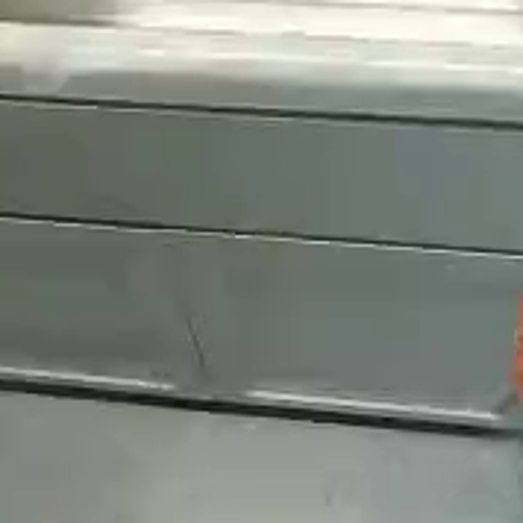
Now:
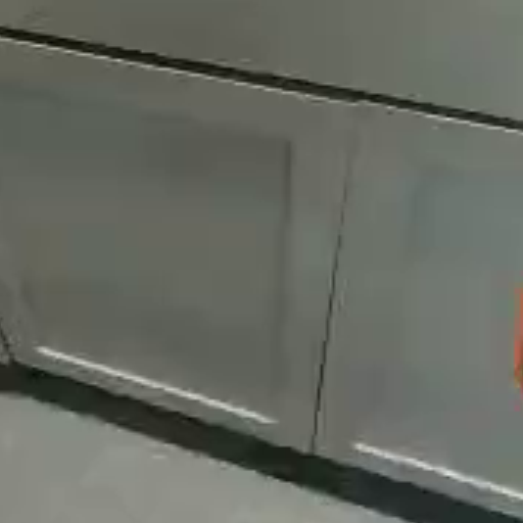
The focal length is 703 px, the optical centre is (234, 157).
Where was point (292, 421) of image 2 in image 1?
[187, 382]
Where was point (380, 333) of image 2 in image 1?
[240, 340]
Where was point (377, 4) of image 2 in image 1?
[150, 175]
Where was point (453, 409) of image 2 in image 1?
[317, 370]
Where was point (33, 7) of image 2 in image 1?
out of view
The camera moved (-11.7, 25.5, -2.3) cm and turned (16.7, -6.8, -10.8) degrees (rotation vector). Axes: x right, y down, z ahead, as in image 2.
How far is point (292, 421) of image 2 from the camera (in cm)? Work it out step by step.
Match in image 1: (187, 382)
Lens distortion: small
Without the rotation = (187, 382) rotated by (-16.7, 6.8, 10.8) degrees = (201, 629)
Parallax in y = 629 - 421 = 208 px
Pixels from centre = 629 - 157 = 472 px
Depth = (focal length * move down - pixels from centre * move ahead) / parallax = (703 * 25.5 - 472 * (-2.3)) / 208 = (17926.5 - (-1085.6)) / 208 = 19012.1 / 208 = 91.4 cm
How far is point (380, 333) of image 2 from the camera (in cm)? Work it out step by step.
Match in image 1: (240, 340)
Lens distortion: small
Without the rotation = (240, 340) rotated by (-16.7, 6.8, 10.8) degrees = (270, 591)
Parallax in y = 591 - 333 = 258 px
Pixels from centre = 591 - 157 = 434 px
Depth = (focal length * move down - pixels from centre * move ahead) / parallax = (703 * 25.5 - 434 * (-2.3)) / 258 = (17926.5 - (-998.2)) / 258 = 18924.7 / 258 = 73.4 cm
